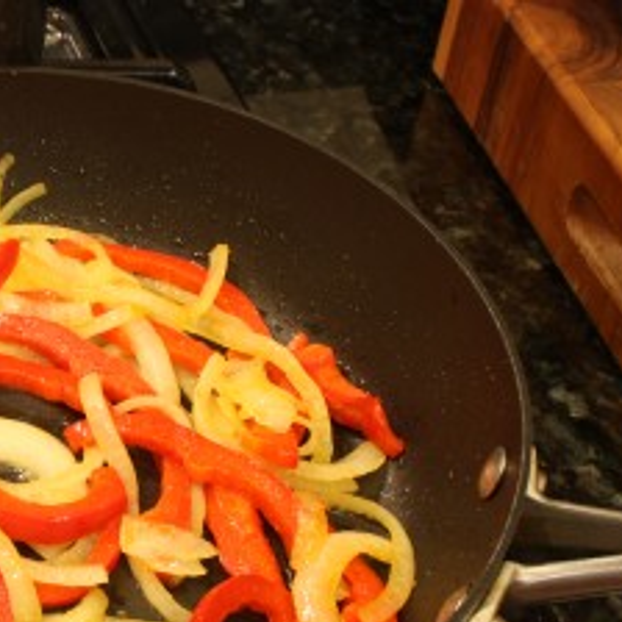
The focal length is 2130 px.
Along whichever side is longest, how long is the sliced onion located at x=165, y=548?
2.7 cm
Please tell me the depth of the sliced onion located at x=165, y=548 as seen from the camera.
59.2 cm
